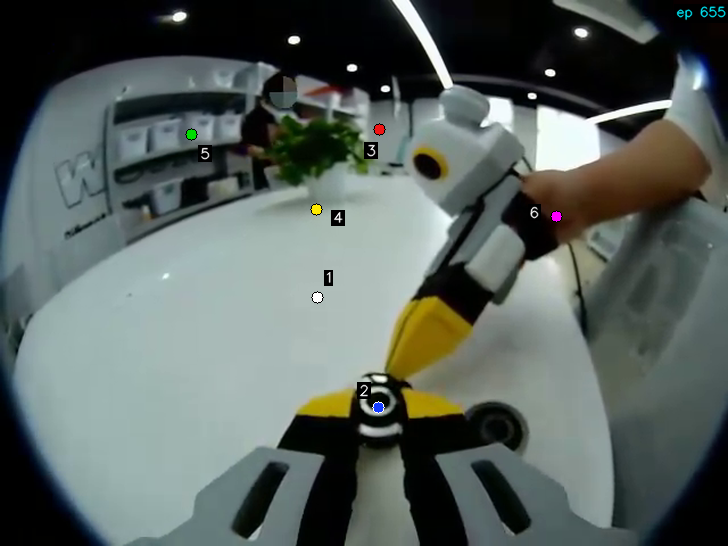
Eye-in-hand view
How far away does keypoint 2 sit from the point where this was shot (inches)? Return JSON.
{"answer_in": 4.5}
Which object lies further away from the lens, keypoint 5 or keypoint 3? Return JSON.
{"answer": "keypoint 3"}
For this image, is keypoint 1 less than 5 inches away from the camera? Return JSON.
{"answer": false}
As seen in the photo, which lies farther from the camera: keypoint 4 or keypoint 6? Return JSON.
{"answer": "keypoint 4"}
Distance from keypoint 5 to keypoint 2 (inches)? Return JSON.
{"answer_in": 89.8}
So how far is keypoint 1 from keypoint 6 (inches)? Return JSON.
{"answer_in": 9.1}
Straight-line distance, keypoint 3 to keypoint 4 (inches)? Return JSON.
{"answer_in": 192.8}
